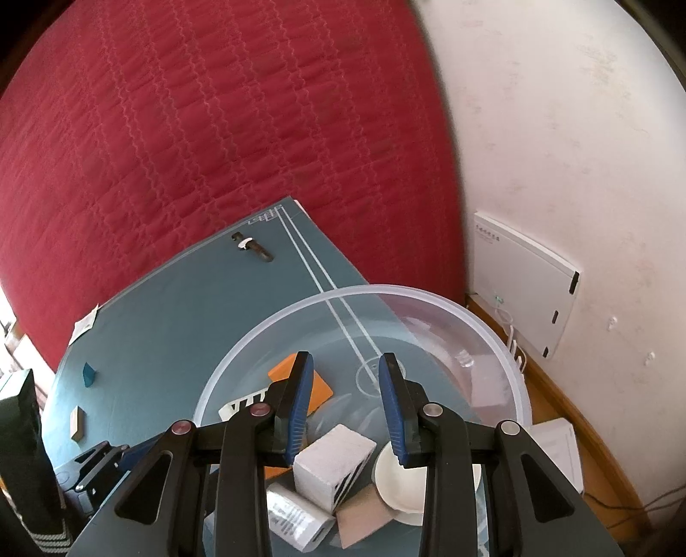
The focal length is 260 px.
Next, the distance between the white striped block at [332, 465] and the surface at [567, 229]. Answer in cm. I get 64.3 cm.
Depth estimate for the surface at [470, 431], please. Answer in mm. It's 70 mm away.
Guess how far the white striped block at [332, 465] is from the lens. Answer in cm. It's about 12.1 cm away.
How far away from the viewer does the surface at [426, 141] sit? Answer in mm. 630 mm or so.
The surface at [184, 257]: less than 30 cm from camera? Nope.
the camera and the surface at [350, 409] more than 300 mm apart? Nope.
